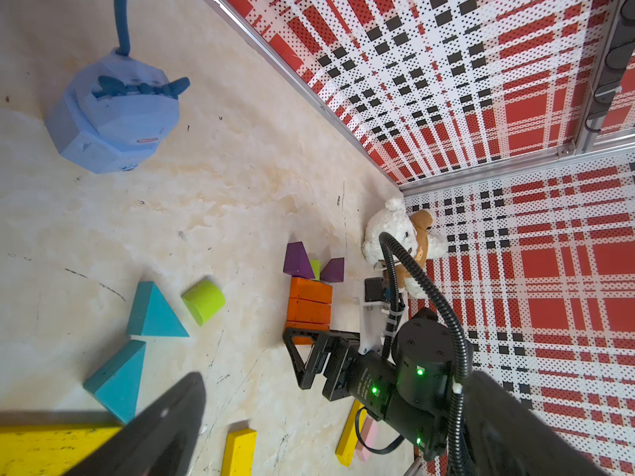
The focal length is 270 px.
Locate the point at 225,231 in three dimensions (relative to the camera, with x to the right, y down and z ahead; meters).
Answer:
(-0.109, -0.008, 0.327)

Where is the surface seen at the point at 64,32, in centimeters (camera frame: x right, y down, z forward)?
(-20.5, -15.6, 22.9)

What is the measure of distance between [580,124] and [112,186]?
0.828 meters

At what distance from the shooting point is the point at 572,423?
558 millimetres

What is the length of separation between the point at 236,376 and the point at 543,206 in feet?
2.651

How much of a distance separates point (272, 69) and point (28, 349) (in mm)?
413

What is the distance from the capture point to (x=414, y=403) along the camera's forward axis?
25.2 centimetres

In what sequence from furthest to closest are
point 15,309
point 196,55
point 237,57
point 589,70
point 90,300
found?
1. point 589,70
2. point 237,57
3. point 196,55
4. point 90,300
5. point 15,309

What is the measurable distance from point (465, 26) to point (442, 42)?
3.8cm

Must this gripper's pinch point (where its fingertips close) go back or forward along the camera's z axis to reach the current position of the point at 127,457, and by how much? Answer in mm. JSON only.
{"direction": "back", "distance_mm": 30}

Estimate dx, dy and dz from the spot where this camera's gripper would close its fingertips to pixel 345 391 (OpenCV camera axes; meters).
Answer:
(0.030, 0.128, 0.235)

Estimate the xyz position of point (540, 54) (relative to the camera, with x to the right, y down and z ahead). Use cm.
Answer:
(37.6, -29.0, 42.6)

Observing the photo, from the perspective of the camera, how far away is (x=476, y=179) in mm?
775

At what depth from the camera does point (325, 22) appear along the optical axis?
0.425 m

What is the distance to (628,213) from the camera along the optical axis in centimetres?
57.0

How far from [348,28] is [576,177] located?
667 mm

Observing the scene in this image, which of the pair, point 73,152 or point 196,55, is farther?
point 196,55

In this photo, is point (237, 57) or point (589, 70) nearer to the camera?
point (237, 57)

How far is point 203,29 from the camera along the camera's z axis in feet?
1.090

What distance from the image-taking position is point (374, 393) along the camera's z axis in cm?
30.1

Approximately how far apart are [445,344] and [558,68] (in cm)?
51.9

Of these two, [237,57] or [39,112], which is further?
[237,57]

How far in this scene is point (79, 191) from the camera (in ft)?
0.740

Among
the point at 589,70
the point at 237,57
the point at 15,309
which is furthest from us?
the point at 589,70

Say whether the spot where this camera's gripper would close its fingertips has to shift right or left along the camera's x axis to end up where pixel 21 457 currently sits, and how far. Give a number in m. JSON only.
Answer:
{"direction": "left", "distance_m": 0.190}

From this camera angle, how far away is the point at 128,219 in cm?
25.0

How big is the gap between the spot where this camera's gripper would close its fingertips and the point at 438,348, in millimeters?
202
